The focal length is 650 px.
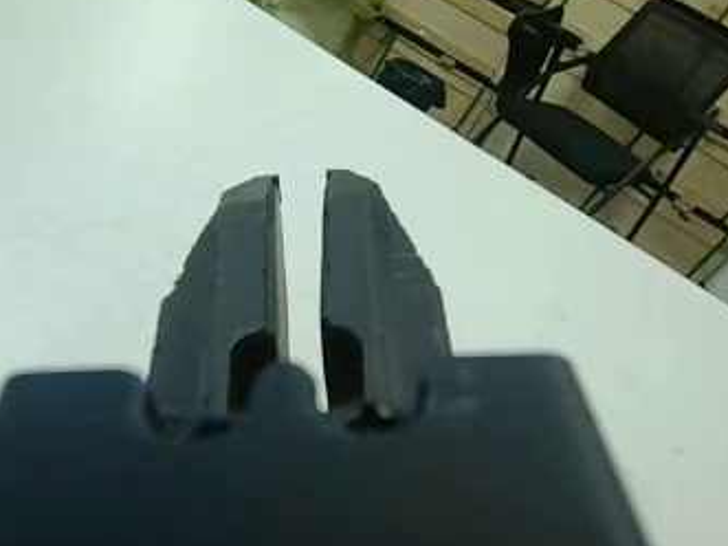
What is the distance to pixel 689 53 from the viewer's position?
2.17 meters

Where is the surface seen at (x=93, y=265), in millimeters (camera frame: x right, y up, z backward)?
(-114, 3, -268)

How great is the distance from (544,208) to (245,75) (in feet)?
0.89

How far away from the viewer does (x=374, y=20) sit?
253.6 cm

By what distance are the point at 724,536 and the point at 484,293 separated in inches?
6.41

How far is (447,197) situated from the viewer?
0.49m

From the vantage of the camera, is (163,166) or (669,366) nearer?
(163,166)

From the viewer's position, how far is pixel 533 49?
7.021 feet

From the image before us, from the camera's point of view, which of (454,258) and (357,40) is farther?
(357,40)

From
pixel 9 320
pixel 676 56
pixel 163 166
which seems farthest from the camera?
pixel 676 56

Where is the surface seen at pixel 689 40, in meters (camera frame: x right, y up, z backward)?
(1.055, 0.757, -2.169)

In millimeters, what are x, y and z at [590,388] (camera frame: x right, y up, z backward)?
(123, -62, -378)

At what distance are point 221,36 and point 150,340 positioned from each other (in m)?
0.36

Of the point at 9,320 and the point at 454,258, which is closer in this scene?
the point at 9,320

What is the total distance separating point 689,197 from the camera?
99.99 inches

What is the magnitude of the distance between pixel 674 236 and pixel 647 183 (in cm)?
39.4

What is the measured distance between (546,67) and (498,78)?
0.27 meters

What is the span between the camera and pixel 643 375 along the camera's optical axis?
41.9 centimetres

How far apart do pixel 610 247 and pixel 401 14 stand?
7.269 ft

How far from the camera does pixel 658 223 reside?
2602mm

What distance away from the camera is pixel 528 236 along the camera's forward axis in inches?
19.79

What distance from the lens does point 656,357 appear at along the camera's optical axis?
44.4 cm

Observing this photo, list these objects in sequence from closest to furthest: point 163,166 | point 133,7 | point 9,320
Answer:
point 9,320 → point 163,166 → point 133,7
